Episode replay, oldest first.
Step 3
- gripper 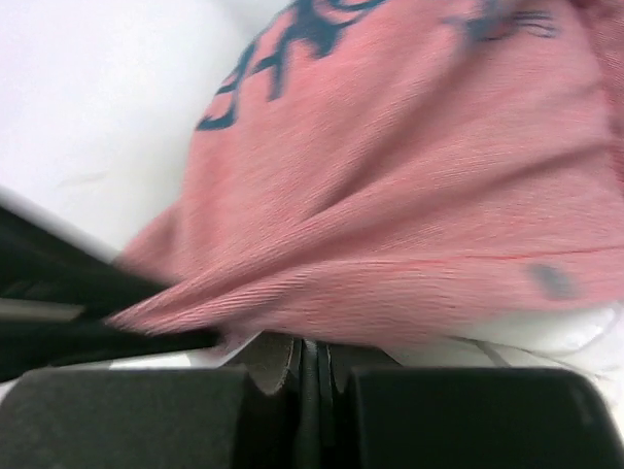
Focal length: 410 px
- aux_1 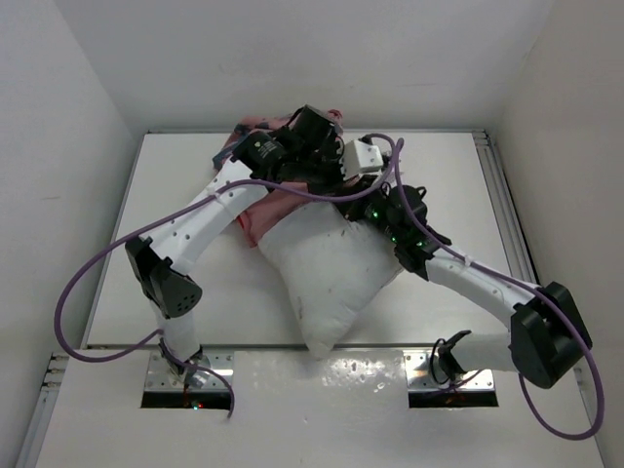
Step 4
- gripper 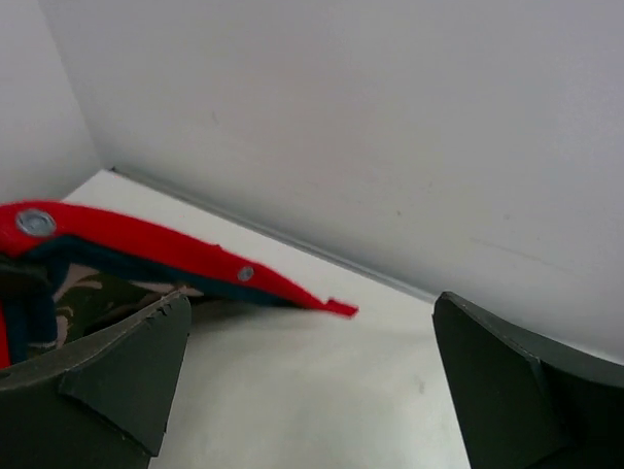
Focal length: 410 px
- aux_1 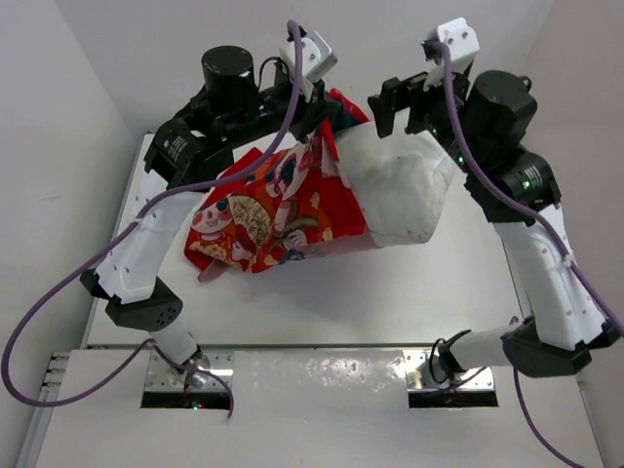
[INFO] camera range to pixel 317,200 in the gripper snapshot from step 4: 80.2 centimetres
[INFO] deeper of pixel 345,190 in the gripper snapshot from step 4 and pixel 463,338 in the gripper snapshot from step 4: Pixel 345,190 in the gripper snapshot from step 4
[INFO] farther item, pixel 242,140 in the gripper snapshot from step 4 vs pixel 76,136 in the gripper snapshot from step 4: Pixel 76,136 in the gripper snapshot from step 4
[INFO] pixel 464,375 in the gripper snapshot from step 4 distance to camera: 11.7 centimetres
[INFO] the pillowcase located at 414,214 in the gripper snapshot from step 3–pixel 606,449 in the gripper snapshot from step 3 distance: 9.0 centimetres
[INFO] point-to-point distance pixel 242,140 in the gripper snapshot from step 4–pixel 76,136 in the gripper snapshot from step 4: 46.6 centimetres
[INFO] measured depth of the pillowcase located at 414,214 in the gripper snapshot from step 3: 11.6 centimetres
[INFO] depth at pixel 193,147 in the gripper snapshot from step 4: 86.2 centimetres
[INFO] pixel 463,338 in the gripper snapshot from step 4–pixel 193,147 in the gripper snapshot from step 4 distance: 83.0 centimetres
